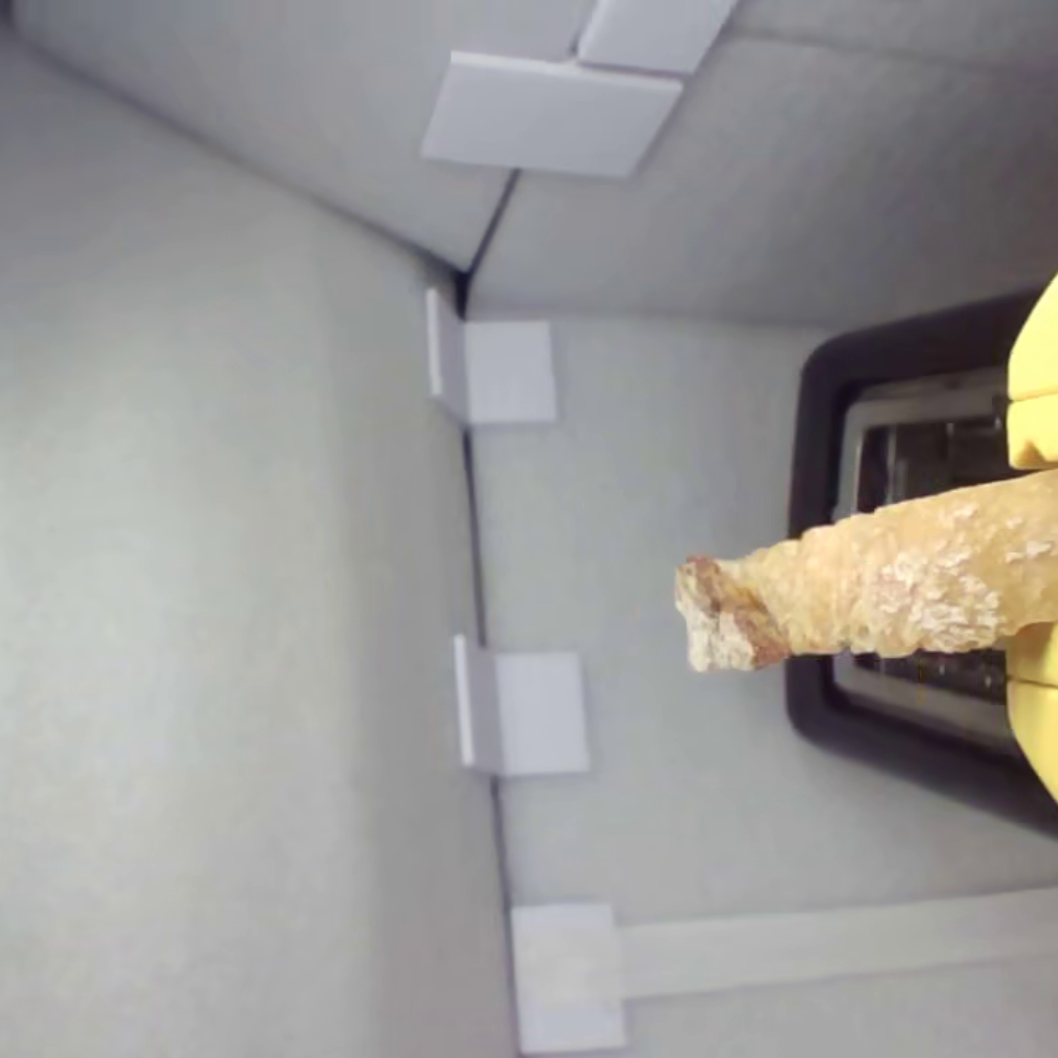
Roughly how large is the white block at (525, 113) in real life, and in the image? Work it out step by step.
Actual size ~ 12.8 cm
Endpoints: (435, 105), (658, 127)
Size in the image = sqrt((658 - 435)**2 + (127 - 105)**2) = 224 px
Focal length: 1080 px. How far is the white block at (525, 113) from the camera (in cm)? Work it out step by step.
Distance = focal length * actual size / size in the image = 1080 * 12.8 / 224 = 61.7 cm
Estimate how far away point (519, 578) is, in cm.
74.6
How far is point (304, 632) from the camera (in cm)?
56.0
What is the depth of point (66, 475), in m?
0.485
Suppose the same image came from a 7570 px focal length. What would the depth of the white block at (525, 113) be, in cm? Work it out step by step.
Distance = focal length * actual size / size in the image = 7570 * 12.8 / 224 = 432.6 cm
